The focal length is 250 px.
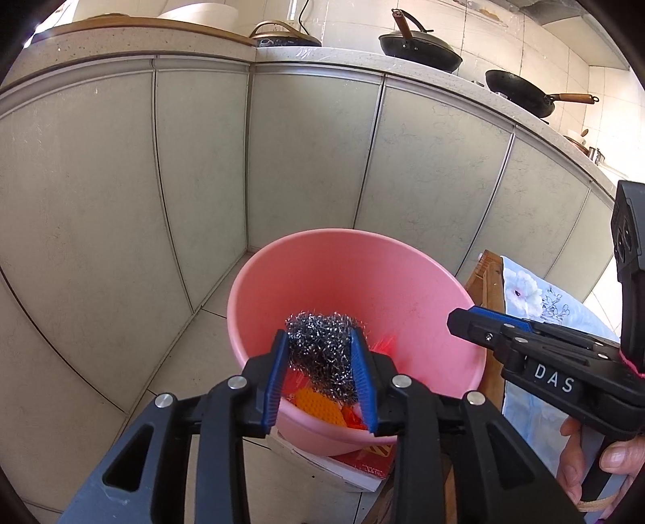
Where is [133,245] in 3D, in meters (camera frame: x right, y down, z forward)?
(-0.360, -0.053, 0.376)

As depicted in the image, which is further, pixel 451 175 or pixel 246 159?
pixel 246 159

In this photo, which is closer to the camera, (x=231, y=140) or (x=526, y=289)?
(x=526, y=289)

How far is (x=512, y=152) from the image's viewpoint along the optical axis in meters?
0.488

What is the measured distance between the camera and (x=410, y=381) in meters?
0.075

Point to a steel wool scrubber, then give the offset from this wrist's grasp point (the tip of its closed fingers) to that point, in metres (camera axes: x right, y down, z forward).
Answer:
(323,351), offset (0.001, 0.008, 0.001)

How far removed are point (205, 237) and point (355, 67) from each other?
0.618m

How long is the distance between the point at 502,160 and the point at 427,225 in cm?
32.6

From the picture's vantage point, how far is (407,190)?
2.181ft

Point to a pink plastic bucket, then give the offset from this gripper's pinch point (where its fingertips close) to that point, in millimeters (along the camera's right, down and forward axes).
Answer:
(323, 262), offset (3, -47, 155)

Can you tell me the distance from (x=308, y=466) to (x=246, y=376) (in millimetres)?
423

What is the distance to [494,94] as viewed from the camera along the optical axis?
15.81 inches

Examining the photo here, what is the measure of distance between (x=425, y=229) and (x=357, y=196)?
9.36 inches

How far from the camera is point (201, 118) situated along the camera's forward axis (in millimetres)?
443

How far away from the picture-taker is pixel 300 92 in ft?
1.822

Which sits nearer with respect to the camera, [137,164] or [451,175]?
[137,164]

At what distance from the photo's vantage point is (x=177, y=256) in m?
0.532

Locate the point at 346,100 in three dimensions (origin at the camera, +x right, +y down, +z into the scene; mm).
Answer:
(69, -463, 547)

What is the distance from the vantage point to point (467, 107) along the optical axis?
1.522ft
